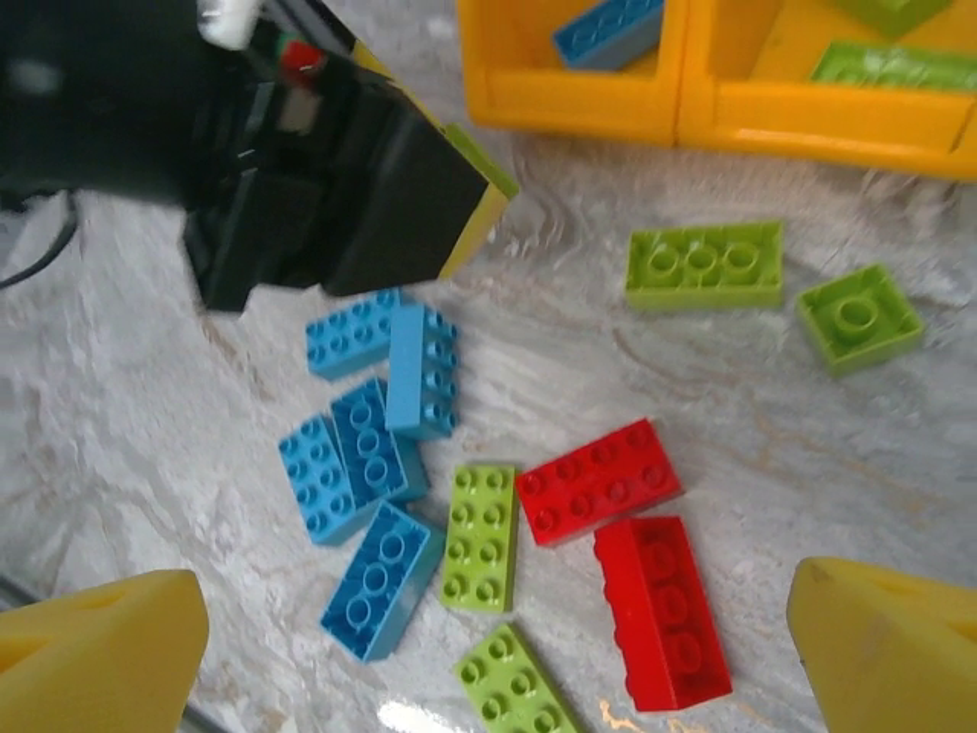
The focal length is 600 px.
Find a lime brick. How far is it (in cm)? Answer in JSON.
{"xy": [480, 550], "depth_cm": 26.4}
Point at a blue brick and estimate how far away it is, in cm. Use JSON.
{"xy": [377, 594], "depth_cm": 27.0}
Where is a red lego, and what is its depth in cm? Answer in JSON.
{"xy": [666, 637], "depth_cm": 20.3}
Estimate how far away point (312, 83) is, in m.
0.134
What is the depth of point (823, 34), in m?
0.286
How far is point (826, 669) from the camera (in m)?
0.085
